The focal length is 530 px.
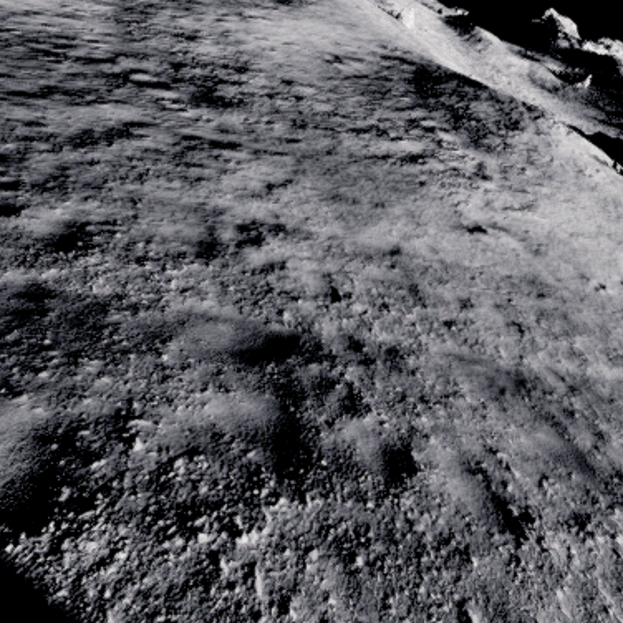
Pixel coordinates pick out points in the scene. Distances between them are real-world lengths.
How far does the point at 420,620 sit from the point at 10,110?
10913mm

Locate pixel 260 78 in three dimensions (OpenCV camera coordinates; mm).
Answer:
(-2103, -9749, 20964)

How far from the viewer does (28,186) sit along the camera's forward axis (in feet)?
24.9

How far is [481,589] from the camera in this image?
4.44 meters

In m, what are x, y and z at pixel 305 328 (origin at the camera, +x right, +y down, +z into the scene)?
(-0.10, 0.20, 7.38)

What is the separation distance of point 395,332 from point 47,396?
17.9 feet

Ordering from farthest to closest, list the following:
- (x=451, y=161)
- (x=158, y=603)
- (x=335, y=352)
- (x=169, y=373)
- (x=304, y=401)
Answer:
(x=451, y=161) > (x=335, y=352) > (x=304, y=401) > (x=169, y=373) > (x=158, y=603)

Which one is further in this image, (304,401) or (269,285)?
(269,285)

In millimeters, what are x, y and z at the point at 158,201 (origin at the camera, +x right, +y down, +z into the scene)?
(-2722, -1968, 9026)

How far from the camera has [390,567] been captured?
13.9ft

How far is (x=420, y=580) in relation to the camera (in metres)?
4.25

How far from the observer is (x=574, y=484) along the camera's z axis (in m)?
6.56

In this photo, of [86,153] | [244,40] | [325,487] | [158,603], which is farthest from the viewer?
[244,40]

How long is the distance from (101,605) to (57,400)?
1.68 metres

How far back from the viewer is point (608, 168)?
28.1 m

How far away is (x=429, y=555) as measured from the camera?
4522 millimetres

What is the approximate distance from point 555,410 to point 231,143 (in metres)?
9.84

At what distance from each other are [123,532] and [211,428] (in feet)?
4.49

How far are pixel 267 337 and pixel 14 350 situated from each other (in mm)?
3019

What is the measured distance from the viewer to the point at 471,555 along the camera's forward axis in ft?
15.5

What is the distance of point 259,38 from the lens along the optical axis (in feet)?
86.0

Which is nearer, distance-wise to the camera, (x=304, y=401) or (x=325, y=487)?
(x=325, y=487)

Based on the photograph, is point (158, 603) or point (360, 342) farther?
point (360, 342)
